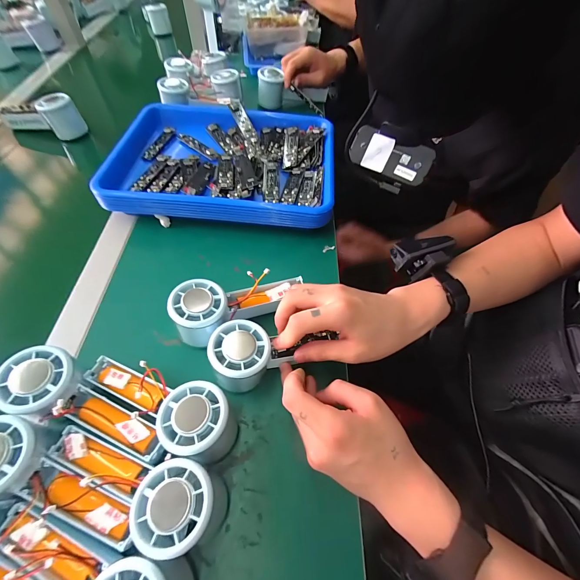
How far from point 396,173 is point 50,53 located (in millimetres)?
997

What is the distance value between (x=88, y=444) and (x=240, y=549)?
15.4 centimetres

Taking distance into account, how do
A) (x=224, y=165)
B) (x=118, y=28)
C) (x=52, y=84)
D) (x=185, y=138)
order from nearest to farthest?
(x=224, y=165)
(x=185, y=138)
(x=52, y=84)
(x=118, y=28)

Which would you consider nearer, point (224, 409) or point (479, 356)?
point (224, 409)

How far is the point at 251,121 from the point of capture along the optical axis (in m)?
0.522

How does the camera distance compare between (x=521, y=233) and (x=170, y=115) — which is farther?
(x=170, y=115)

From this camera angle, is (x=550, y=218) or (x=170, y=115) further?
(x=170, y=115)

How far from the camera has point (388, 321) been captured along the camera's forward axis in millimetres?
275

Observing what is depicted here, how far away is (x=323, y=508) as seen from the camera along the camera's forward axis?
278 mm

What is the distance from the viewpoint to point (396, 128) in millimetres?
349

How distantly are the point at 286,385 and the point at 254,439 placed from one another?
0.080m

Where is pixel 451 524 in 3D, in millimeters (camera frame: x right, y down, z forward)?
(120, 173, 218)

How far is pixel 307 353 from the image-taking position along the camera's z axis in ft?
0.928

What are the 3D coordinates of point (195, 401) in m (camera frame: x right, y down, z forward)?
(-0.078, 0.093, 0.246)

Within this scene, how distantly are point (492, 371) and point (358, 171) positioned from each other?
299 millimetres

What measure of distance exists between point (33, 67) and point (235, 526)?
114.5 centimetres

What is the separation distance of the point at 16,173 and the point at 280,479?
2.793 m

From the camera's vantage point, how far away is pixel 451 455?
37.6 centimetres

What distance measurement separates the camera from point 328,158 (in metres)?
0.460

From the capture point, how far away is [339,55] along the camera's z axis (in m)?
0.626

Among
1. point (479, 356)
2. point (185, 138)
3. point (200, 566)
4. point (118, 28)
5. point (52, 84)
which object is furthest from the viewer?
point (118, 28)

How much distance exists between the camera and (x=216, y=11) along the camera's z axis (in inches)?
26.82

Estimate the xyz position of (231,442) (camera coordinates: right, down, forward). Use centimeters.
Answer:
(-5.6, 14.7, 28.3)
